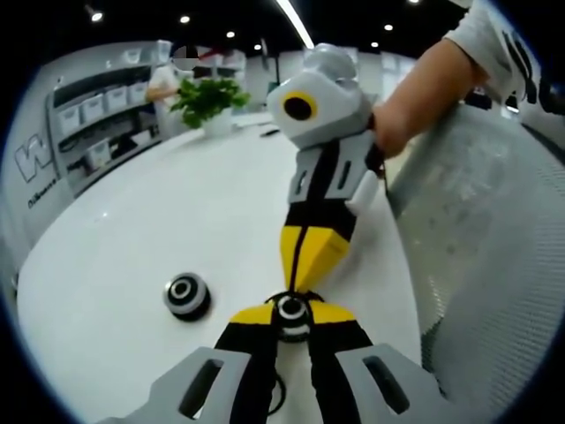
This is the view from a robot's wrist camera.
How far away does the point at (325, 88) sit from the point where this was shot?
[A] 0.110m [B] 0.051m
[A] 0.110m
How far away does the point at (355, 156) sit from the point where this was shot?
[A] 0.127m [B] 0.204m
[A] 0.127m
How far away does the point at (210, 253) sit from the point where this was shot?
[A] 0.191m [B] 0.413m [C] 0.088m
[A] 0.191m
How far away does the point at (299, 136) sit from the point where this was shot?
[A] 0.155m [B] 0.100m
[A] 0.155m
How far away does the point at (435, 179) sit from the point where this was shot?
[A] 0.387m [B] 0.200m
[B] 0.200m
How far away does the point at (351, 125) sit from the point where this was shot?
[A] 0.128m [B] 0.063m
[A] 0.128m
